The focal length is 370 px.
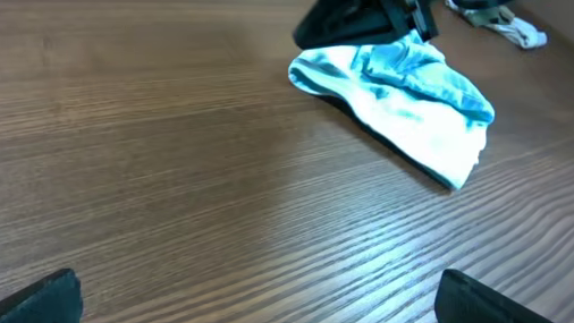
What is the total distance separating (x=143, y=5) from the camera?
33.8cm

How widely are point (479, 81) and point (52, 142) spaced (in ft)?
1.61

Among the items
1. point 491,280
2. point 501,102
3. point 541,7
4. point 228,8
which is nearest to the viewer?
point 491,280

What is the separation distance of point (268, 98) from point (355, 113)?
80 millimetres

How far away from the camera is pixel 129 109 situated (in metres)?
0.25

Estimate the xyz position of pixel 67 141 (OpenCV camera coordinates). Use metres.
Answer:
(-0.137, -0.013, 0.220)

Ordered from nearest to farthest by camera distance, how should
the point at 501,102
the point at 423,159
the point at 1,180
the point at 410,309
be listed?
the point at 1,180 → the point at 410,309 → the point at 423,159 → the point at 501,102

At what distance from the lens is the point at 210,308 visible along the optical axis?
0.19 meters

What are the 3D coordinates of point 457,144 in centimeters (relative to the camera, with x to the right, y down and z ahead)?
(16.2, -1.6, 36.1)

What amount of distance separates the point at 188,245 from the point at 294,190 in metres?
0.09

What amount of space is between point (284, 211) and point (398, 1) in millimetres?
167

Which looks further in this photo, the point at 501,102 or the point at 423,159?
the point at 501,102

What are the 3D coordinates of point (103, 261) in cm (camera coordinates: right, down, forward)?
(-9.5, 5.2, 18.5)

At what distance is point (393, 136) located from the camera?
1.096ft

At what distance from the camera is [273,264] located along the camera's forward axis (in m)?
0.22

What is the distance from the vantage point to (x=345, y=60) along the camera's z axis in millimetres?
364

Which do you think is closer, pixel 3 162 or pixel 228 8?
pixel 3 162

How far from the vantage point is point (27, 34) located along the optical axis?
0.861ft

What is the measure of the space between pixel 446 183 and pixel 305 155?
13.0 cm

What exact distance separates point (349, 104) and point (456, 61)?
25.7 centimetres

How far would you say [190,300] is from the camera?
18.9cm

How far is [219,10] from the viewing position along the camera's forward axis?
37.9cm
